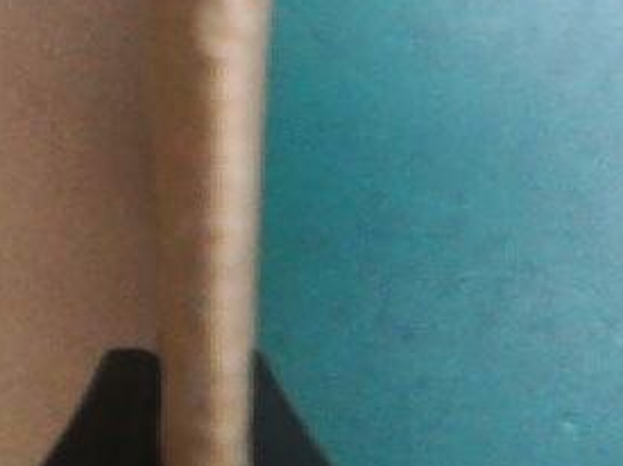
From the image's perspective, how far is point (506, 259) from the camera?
0.585ft

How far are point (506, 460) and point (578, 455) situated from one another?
0.01 m

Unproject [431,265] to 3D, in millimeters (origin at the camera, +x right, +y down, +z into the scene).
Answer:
(18, 5, 179)

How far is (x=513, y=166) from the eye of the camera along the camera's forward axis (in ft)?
0.57

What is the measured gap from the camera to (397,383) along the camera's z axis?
0.607 feet

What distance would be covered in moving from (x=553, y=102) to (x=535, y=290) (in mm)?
30

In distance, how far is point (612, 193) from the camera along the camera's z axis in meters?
0.17

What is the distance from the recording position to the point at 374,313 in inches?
7.13

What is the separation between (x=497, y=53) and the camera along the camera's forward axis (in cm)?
16.8

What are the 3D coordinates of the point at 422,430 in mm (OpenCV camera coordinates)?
(17, 32, 188)

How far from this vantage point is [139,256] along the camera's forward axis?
0.17 meters

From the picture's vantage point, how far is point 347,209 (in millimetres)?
175

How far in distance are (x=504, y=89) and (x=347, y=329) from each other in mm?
45

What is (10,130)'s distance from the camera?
0.526ft

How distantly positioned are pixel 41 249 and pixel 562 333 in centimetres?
8.2

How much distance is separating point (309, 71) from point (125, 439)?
84 millimetres

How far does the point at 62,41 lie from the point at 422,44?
0.174 ft

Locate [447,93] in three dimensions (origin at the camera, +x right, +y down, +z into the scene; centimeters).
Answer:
(2.0, -2.1, 16.9)
